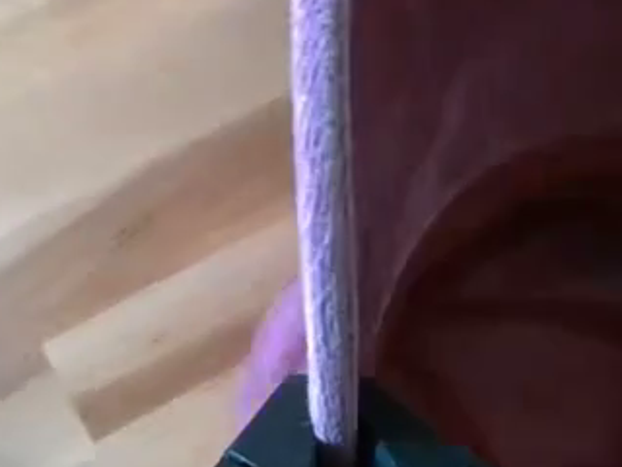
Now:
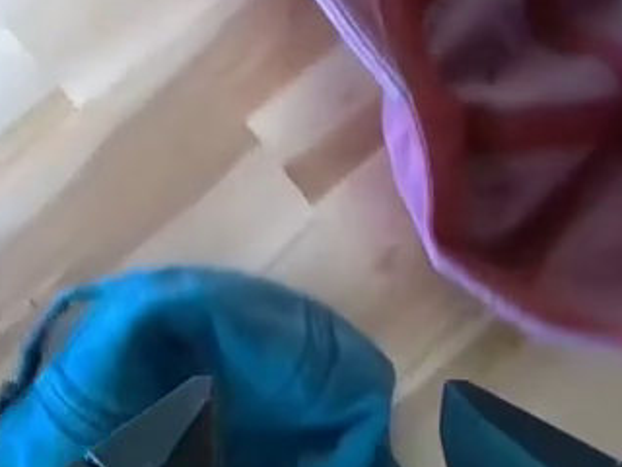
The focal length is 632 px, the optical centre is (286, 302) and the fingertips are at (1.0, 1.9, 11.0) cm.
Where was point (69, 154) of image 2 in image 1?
out of view
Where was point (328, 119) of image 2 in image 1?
[130, 360]
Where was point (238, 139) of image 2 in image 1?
[28, 364]
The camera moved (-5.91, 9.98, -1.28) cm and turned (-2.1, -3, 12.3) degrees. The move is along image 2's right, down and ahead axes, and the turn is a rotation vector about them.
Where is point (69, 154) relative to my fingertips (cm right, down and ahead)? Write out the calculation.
In image 1: out of view, so can't triangulate
Depth ≈ 25.0 cm
Right of the camera = (x − centre x) × depth / focal length = (69 − 286) × 25.0 / 632 = -8.6 cm
Down from the camera = (y − centre y) × depth / focal length = (154 − 302) × 25.0 / 632 = -5.9 cm
Offset = (right, down, depth) − fingertips = (-8.6, -5.9, 25.0) − (1.0, 1.9, 11.0) = (-9.6, -7.8, 14.0) cm
Between the fingers? no
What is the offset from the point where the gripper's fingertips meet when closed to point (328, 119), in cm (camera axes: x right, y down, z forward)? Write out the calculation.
In image 1: (130, 360)
Lens distortion: small
With the camera's turn undone = (130, 360) rotated by (2.1, 3, -12.3) degrees = (178, 364)
Shift in y = 364 − 119 = 245 px
Pixels from centre = 364 − 302 = 62 px
Depth = (focal length × move down − pixels from centre × move ahead) / shift = (632 × 9.98 − 62 × (-1.28)) / 245 = (6307.36 − (-79.36)) / 245 = 6386.72 / 245 = 26.1 cm
Right of the camera = (x − centre x) × depth / focal length = (328 − 286) × 26.1 / 632 = 1.7 cm
Down from the camera = (y − centre y) × depth / focal length = (119 − 302) × 26.1 / 632 = -7.6 cm
Offset = (right, down, depth) − fingertips = (1.7, -7.6, 26.1) − (1.0, 1.9, 11.0) = (0.7, -9.5, 15.1) cm
Between the fingers? no
